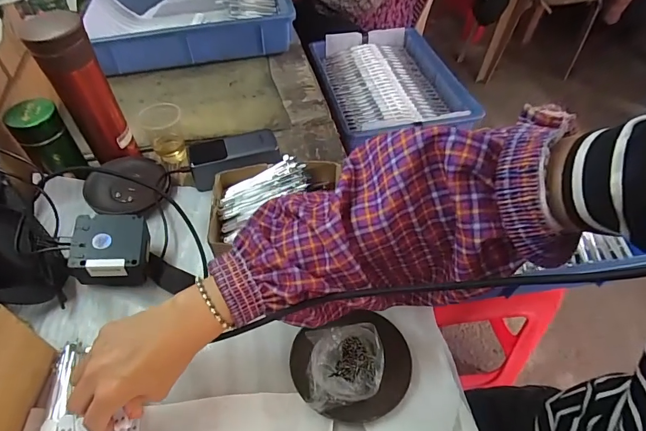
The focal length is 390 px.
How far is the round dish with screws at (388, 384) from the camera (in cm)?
37.8
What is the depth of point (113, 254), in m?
0.45
